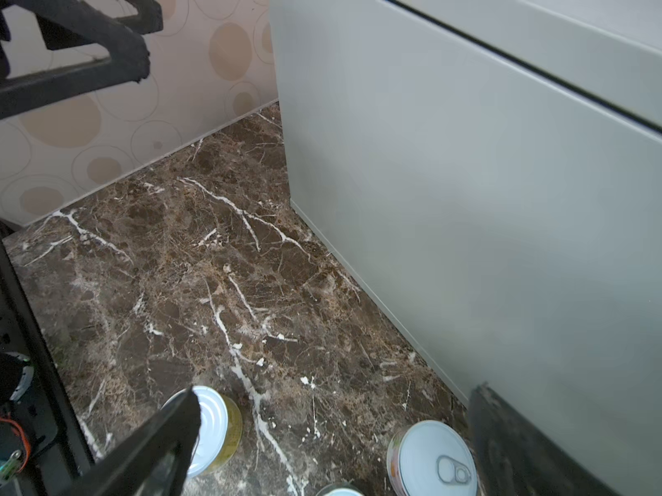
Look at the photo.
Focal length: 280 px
In this image, the depth of the floor can at column 433, row 459 is roughly 27.3cm.
The camera depth at point column 336, row 437 is 33.1cm.
Relative to the camera, point column 390, row 200 sits at a depth of 27.2cm.
